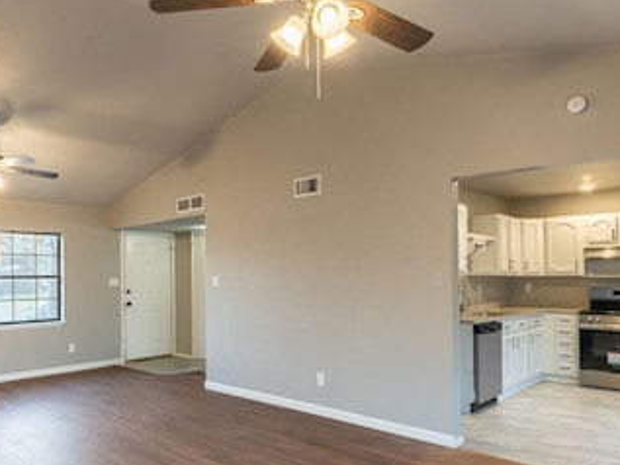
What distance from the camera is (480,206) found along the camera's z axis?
22.2ft

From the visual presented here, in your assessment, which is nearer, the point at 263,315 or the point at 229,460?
the point at 229,460

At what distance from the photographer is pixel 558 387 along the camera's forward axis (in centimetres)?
624

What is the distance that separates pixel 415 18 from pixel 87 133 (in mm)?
3419

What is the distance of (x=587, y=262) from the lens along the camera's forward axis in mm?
6819

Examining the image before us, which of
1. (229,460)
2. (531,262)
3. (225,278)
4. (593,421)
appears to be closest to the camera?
(229,460)

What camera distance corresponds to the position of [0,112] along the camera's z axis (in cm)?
428

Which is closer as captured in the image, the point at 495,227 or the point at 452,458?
the point at 452,458

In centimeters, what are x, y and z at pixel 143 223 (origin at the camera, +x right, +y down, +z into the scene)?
(-233, -10, 689)

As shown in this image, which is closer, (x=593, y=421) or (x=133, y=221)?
(x=593, y=421)

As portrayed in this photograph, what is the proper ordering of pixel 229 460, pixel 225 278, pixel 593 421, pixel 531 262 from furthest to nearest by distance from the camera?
1. pixel 531 262
2. pixel 225 278
3. pixel 593 421
4. pixel 229 460

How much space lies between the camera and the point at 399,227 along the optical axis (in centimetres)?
441

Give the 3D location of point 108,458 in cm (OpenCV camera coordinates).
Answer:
(-151, 169, 356)

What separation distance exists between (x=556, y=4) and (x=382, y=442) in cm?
319

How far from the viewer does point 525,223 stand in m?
6.98

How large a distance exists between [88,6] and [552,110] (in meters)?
3.16

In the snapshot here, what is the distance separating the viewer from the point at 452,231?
13.6 feet

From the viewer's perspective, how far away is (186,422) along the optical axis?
451 cm

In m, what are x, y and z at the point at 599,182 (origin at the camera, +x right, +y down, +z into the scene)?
(3.21, -0.53, 6.26)

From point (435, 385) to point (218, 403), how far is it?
2.32 m

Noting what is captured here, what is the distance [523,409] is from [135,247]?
564 centimetres

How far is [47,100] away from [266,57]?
2624mm

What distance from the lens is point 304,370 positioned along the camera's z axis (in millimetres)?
4994
